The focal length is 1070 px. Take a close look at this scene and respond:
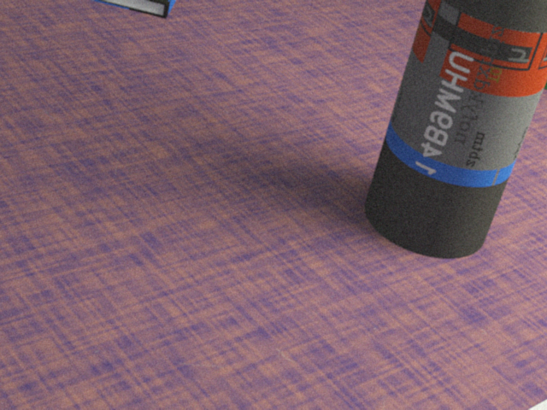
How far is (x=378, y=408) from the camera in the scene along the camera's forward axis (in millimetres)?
398

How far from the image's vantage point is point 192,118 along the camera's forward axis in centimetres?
54.9

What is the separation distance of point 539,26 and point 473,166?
0.07 m

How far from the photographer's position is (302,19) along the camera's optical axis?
2.241 ft

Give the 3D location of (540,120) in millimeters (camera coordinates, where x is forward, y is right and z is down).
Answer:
(633, 158, -50)

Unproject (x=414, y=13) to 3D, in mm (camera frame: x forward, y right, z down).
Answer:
(731, 97, -131)

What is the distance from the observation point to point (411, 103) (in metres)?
0.46

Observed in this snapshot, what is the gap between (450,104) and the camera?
449 millimetres

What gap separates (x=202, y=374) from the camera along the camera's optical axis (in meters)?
0.40

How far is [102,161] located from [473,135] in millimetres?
170

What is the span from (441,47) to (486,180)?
6.5 centimetres

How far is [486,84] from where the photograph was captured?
1.444 ft

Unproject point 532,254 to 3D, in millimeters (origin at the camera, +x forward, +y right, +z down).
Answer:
(509, 124, 23)

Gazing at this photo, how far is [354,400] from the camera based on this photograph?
0.40 metres

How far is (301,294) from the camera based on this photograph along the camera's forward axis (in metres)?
0.45

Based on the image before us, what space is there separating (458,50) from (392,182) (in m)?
0.07

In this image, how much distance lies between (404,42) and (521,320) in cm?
27.3
